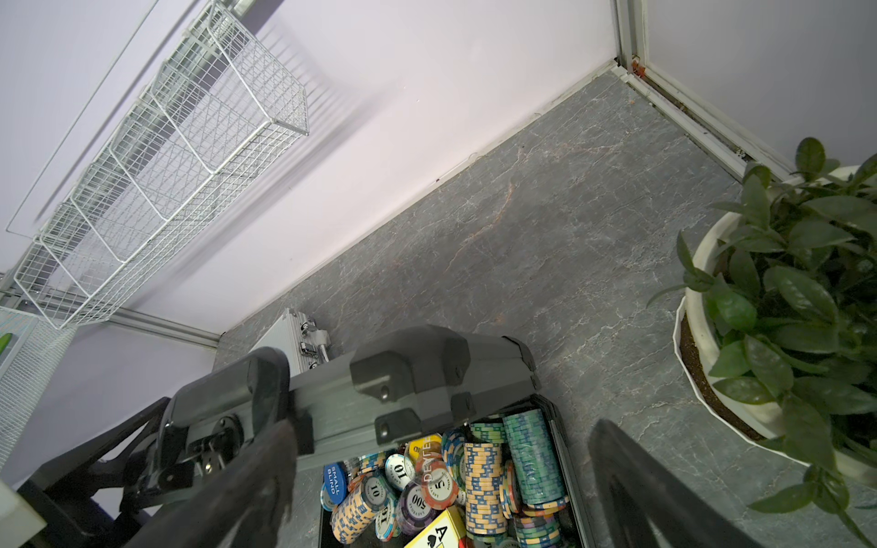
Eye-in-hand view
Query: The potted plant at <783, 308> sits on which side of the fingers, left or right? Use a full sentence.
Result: To bring the tool in line with the potted plant at <783, 308>, nudge it right.
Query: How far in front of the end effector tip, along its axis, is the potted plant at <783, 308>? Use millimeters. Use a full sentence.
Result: Projected onto the approach axis, the distance from the fingertips to the potted plant at <783, 308> comes to 74 millimetres.
